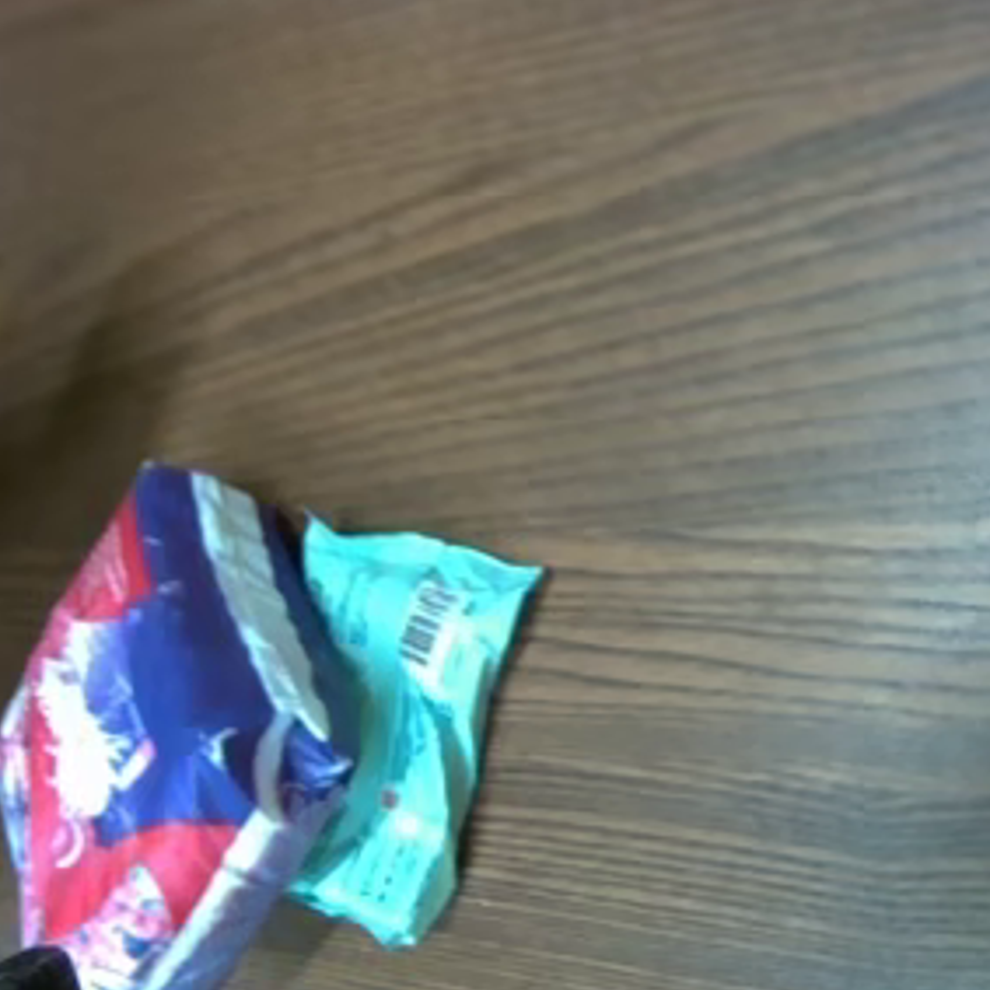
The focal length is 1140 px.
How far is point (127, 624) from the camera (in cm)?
32.0
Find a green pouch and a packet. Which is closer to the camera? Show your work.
Green pouch: pixel (418, 599), depth ≈ 34.8 cm
Packet: pixel (169, 760), depth ≈ 30.2 cm
Comparison: 30.2 < 34.8
Closer: packet
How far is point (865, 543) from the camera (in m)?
0.314
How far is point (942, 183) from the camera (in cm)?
30.4
